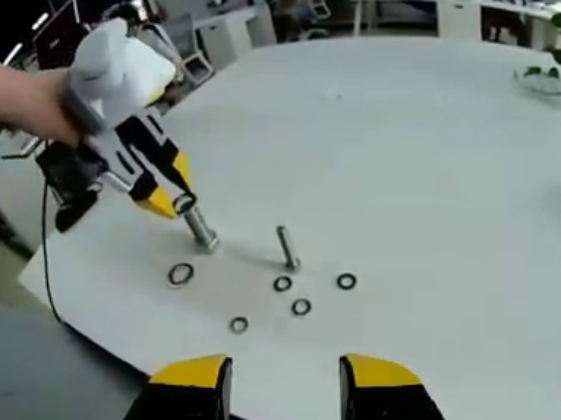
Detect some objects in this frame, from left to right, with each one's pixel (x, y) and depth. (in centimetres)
1. gray mesh chair: [180, 31]; 201.0 cm
2. metal bolt: [207, 239]; 35.7 cm
3. metal bolt: [292, 259]; 30.8 cm
4. metal washer: [346, 281]; 29.3 cm
5. white cabinet: [460, 19]; 182.6 cm

